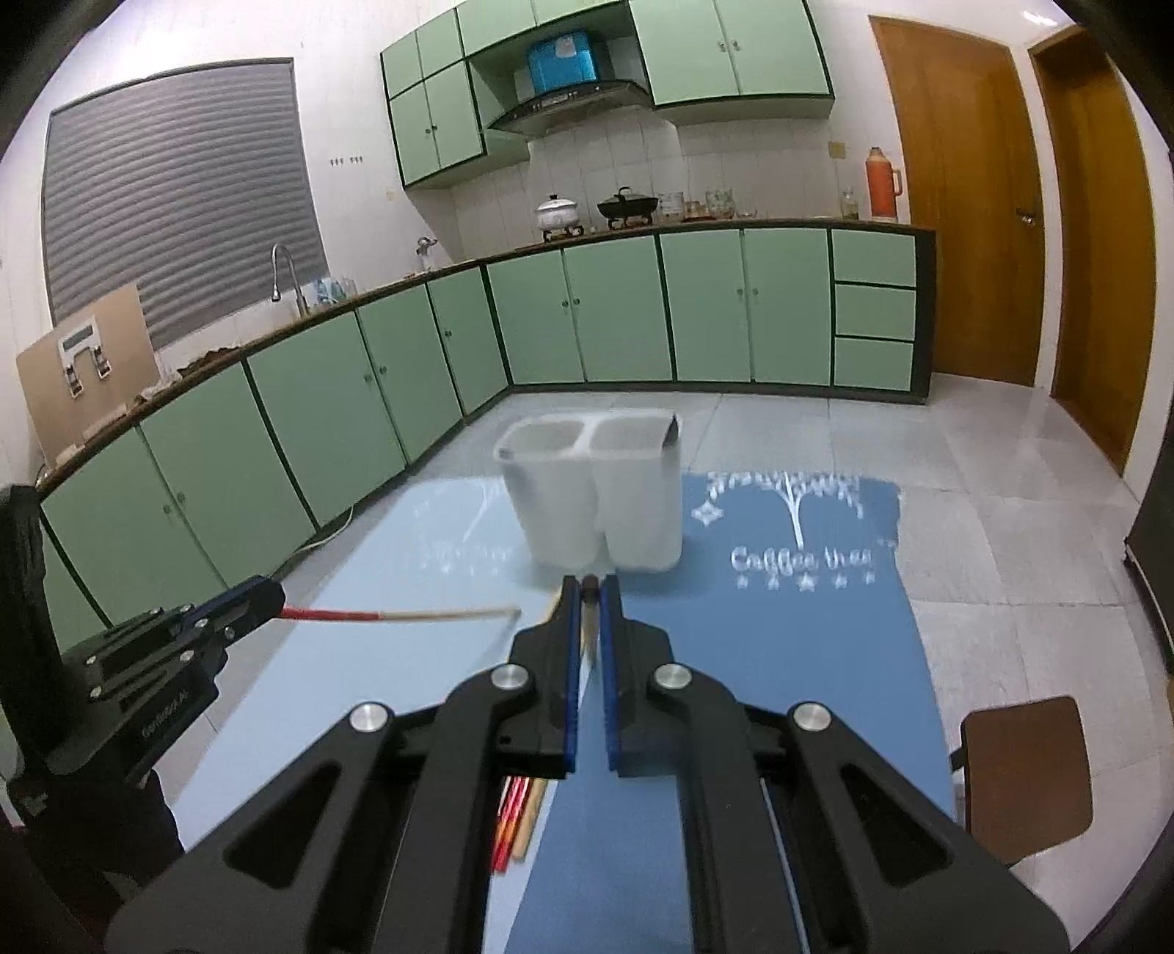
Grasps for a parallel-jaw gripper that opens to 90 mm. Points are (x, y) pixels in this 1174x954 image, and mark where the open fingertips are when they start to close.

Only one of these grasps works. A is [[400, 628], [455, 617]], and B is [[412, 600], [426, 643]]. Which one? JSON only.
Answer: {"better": "B", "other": "too_narrow"}

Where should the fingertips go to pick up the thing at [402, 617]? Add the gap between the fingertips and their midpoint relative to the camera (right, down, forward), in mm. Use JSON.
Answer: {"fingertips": [[415, 605], [428, 641]], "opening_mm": 52, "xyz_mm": [-150, 127, 368]}

